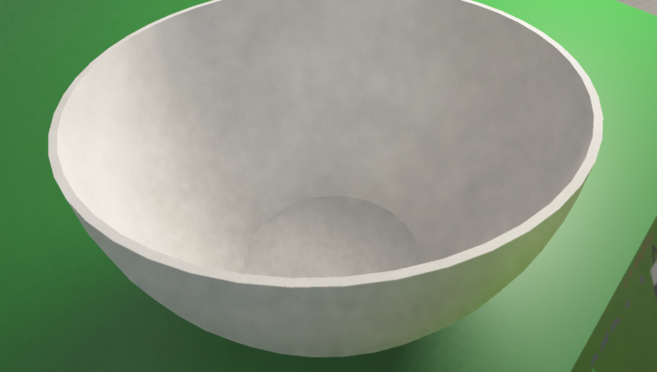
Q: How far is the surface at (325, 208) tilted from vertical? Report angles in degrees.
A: about 90 deg
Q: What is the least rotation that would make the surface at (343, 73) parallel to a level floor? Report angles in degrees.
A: about 65 deg
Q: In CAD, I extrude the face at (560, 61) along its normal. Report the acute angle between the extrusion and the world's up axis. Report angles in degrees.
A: about 87 deg
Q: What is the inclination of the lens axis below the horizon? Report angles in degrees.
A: about 42 deg
